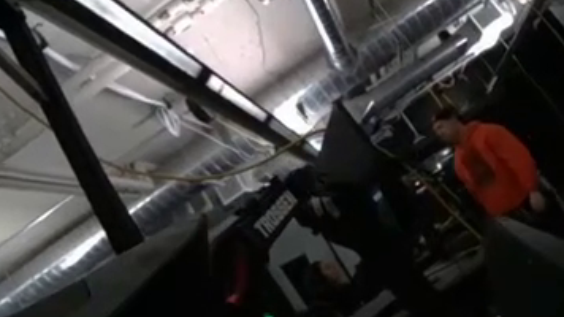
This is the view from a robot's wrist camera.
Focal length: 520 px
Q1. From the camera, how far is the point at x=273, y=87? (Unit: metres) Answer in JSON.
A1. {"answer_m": 4.48}

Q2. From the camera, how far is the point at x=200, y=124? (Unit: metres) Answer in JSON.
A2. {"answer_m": 4.29}

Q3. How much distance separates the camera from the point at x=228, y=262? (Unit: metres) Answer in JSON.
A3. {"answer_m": 0.45}

